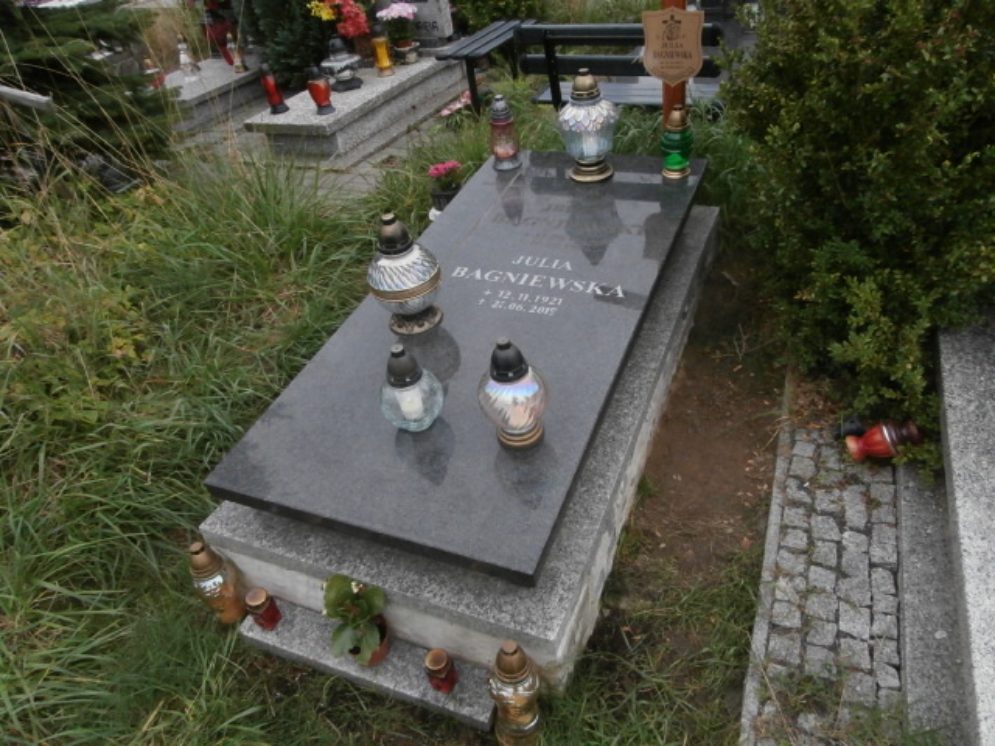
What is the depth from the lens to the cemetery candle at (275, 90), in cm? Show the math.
Edge pixels: (261, 64), (283, 113)
Real span across the line of sight ≈ 32.4 cm
Span in the image = √((283 - 261)² + (113 - 64)²) = 54 px
Focal length ≈ 690 px
Distance = focal length · real span / span in the image = 690 · 32.4 / 54 = 414.0 cm
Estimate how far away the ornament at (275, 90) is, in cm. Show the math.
Edge pixels: (262, 65), (284, 113)
Real span across the line of sight ≈ 32.2 cm
Span in the image = √((284 - 262)² + (113 - 65)²) = 53 px
Distance = focal length · real span / span in the image = 690 · 32.2 / 53 = 419.2 cm
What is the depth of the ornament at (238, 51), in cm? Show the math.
Edge pixels: (230, 34), (242, 73)
Real span across the line of sight ≈ 28.0 cm
Span in the image = √((242 - 230)² + (73 - 34)²) = 41 px
Distance = focal length · real span / span in the image = 690 · 28.0 / 41 = 471.2 cm
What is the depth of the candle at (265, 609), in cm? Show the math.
Edge pixels: (246, 592), (278, 624)
Real span across the line of sight ≈ 10.3 cm
Span in the image = √((278 - 246)² + (624 - 592)²) = 45 px
Distance = focal length · real span / span in the image = 690 · 10.3 / 45 = 157.9 cm
